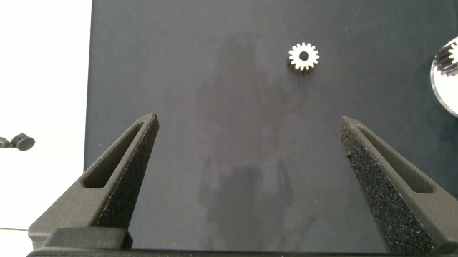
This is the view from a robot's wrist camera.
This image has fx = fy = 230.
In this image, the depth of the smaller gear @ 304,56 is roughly 34.3 centimeters.
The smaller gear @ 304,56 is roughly 4.2 centimeters across.
